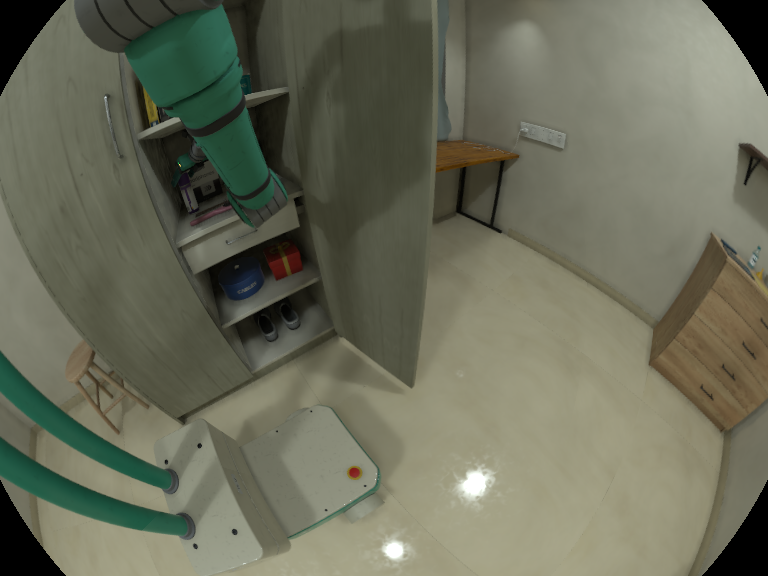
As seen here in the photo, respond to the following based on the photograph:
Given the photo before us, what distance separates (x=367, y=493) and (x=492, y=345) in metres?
0.94

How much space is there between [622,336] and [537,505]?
1230 mm

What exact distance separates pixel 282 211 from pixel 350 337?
62.6cm

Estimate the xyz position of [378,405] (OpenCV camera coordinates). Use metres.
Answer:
(-0.024, 0.504, 1.031)

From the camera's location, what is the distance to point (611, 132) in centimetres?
95.6

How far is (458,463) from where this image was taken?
32.13 inches

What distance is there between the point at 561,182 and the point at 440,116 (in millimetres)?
1020

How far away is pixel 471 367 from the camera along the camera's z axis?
1.15 metres

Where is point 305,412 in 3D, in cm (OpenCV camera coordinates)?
(-27.1, 43.0, 79.5)

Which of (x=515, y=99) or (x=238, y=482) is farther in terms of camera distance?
(x=515, y=99)

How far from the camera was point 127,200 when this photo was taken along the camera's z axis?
1.376 feet

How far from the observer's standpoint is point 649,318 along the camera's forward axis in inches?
46.06

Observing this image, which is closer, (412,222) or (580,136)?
(412,222)

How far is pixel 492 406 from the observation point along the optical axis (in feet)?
3.24

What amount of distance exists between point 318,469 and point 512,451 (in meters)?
0.76

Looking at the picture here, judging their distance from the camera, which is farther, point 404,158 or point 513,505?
point 513,505

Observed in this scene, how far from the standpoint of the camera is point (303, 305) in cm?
137.7

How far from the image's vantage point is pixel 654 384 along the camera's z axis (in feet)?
2.83

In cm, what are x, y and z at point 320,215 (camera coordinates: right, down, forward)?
(-20.3, -23.2, 78.9)

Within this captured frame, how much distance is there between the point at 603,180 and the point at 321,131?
1746 mm

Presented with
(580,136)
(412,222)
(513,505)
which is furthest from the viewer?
(580,136)

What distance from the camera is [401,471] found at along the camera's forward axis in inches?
31.89

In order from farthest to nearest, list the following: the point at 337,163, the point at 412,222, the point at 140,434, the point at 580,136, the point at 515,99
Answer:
the point at 515,99, the point at 580,136, the point at 140,434, the point at 337,163, the point at 412,222
